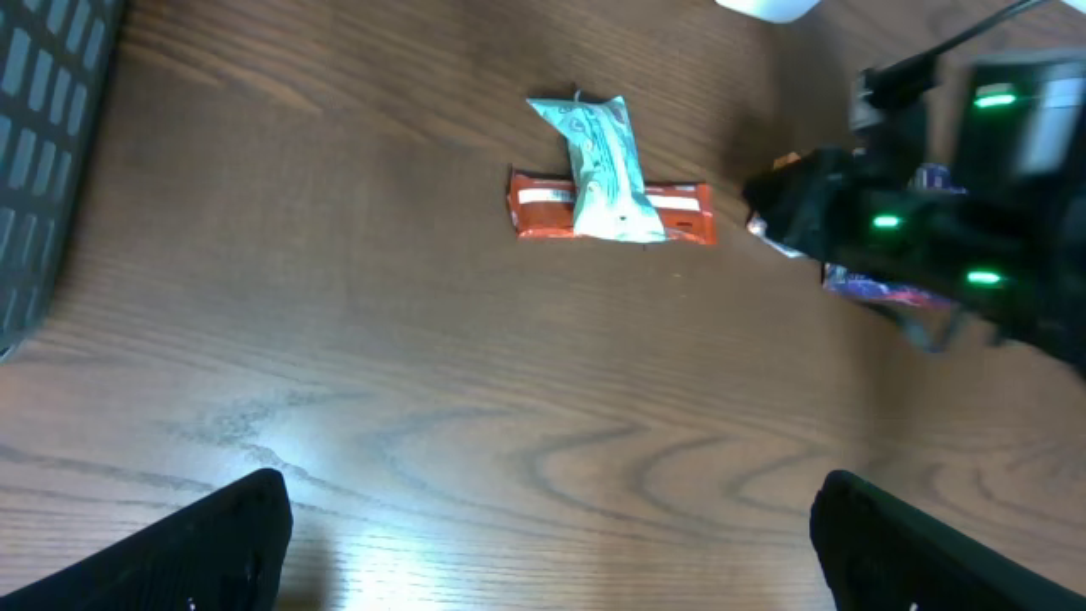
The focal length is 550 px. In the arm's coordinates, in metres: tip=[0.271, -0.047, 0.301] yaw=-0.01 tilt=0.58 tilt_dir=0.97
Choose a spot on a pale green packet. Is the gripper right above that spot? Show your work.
Pale green packet: at (616, 214)
Going straight down, the gripper lands at: (393, 360)
Gap right in the image ≈ 0.141 m
Gap up in the image ≈ 0.101 m
Image right, in the arm's axes = (cos(yaw), sin(yaw)) = (cos(-0.01), sin(-0.01)) = (1.000, -0.010)
Image up, in the arm's axes = (-sin(yaw), cos(yaw)) = (0.010, 1.000)
Move = gap right × image right + gap up × image up = 0.141 × (1.000, -0.010) + 0.101 × (0.010, 1.000) = (0.142, 0.100) m
Goal = tip + move = (0.271, -0.047) + (0.142, 0.100) = (0.413, 0.053) m
Distance to move = √(0.142² + 0.100²) = 0.174 m
Lined up (within 0.02 m)? 0.174 ≥ 0.02, so no
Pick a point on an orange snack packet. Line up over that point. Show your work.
Orange snack packet: at (540, 196)
Going straight down, the gripper lands at: (393, 360)
Gap right in the image ≈ 0.102 m
Gap up in the image ≈ 0.121 m
Image right, in the arm's axes = (cos(yaw), sin(yaw)) = (cos(-0.01), sin(-0.01)) = (1.000, -0.010)
Image up, in the arm's axes = (-sin(yaw), cos(yaw)) = (0.010, 1.000)
Move = gap right × image right + gap up × image up = 0.102 × (1.000, -0.010) + 0.121 × (0.010, 1.000) = (0.103, 0.120) m
Goal = tip + move = (0.271, -0.047) + (0.103, 0.120) = (0.374, 0.073) m
Distance to move = √(0.103² + 0.120²) = 0.158 m
Lined up to begin with (within 0.02 m)? 0.158 ≥ 0.02, so no
